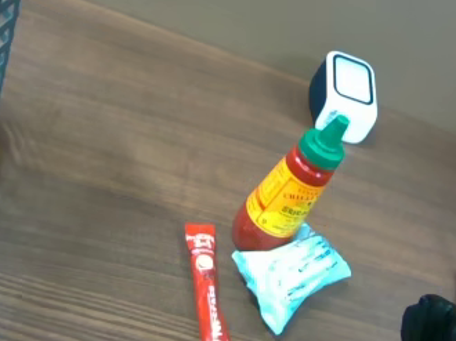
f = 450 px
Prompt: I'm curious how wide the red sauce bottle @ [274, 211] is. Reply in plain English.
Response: The real width of the red sauce bottle @ [274, 211] is roughly 0.049 m.

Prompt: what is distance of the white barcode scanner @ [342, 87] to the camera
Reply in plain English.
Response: The distance between the lens and the white barcode scanner @ [342, 87] is 0.684 m.

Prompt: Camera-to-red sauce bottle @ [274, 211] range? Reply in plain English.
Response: From the viewpoint of this photo, the red sauce bottle @ [274, 211] is 0.438 m away.

